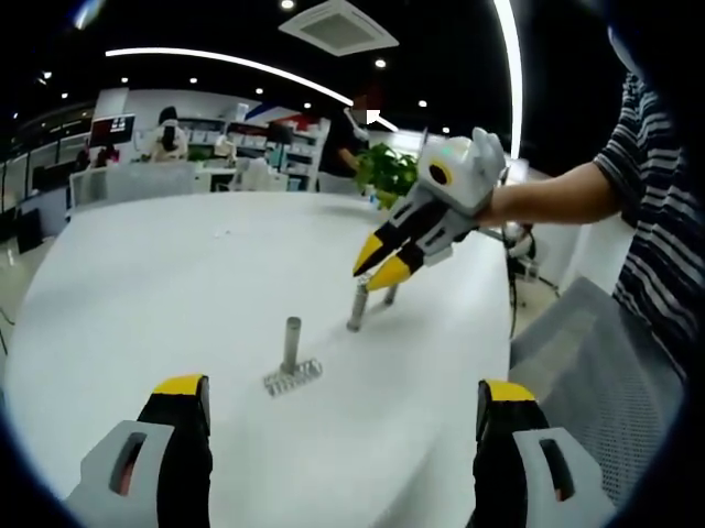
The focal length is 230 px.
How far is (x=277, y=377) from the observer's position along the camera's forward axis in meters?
0.183

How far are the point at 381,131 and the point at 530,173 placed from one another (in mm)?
3444

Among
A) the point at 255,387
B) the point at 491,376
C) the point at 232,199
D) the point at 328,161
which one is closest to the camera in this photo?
the point at 255,387

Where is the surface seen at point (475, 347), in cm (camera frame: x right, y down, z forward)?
(17.7, 10.5, 28.5)

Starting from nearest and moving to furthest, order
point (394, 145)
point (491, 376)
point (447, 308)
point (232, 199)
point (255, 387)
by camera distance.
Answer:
point (255, 387) → point (491, 376) → point (447, 308) → point (232, 199) → point (394, 145)

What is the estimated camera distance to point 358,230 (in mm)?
740

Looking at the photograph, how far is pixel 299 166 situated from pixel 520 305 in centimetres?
516.5

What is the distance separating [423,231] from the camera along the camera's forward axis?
240 millimetres

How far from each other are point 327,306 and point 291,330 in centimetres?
13.8

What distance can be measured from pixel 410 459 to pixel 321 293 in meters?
0.251

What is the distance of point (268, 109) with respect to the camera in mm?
3967

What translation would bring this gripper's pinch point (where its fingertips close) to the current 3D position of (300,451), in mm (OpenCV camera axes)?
(-39, 69, 12)

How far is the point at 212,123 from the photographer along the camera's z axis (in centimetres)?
336.3

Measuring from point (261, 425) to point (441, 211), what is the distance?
0.861ft

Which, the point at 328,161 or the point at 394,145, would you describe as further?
the point at 394,145

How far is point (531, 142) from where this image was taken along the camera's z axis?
2.905 m

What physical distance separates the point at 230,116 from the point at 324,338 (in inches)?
207.40

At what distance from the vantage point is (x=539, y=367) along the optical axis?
239mm

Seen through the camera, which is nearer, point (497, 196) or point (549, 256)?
point (497, 196)

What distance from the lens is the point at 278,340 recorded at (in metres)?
0.230

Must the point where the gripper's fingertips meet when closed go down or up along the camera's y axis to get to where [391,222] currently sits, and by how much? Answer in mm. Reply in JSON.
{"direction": "up", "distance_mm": 113}

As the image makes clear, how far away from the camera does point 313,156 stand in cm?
513.2

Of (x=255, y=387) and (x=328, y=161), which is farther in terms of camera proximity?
(x=328, y=161)

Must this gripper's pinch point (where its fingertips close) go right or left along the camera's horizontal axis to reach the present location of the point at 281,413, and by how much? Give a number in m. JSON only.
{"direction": "left", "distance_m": 0.058}

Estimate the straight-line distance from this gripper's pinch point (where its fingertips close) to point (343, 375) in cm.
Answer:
9.9

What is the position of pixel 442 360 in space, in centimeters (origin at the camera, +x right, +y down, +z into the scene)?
(11.0, 10.5, 25.1)

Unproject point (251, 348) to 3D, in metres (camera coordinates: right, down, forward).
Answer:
(-0.098, 0.075, 0.209)
